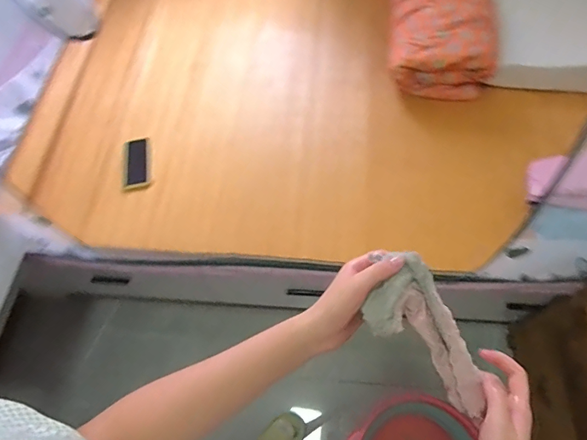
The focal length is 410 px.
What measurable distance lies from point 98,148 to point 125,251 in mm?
359

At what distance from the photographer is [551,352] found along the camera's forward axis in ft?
3.373

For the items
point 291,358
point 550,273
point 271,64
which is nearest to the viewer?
point 291,358

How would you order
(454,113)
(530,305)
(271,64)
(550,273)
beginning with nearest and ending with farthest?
(550,273) → (530,305) → (454,113) → (271,64)

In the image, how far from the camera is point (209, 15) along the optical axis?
1.436 m

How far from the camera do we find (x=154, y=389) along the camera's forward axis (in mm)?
380

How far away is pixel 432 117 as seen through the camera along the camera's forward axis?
1.183 m

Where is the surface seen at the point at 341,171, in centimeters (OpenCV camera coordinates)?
(13.5, -13.8, 115.7)

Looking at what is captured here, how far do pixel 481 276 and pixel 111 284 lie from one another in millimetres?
1078

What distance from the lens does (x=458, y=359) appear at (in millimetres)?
400

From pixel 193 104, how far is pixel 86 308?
81.7cm

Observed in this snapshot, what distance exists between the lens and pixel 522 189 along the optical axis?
103.1cm

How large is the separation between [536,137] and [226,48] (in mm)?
989

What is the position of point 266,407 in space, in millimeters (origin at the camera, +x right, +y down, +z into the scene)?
(-81, 573, 1247)

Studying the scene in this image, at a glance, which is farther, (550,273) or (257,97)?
(257,97)

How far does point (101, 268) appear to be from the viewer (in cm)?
122.8

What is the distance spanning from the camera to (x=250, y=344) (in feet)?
1.298

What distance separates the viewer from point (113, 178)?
45.13 inches

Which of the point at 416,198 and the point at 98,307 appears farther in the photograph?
the point at 98,307

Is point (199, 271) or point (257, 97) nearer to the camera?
point (199, 271)

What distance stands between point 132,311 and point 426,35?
1.300 m

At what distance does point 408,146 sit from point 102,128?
2.989ft

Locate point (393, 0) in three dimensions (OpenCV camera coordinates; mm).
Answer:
(314, -688, 1281)
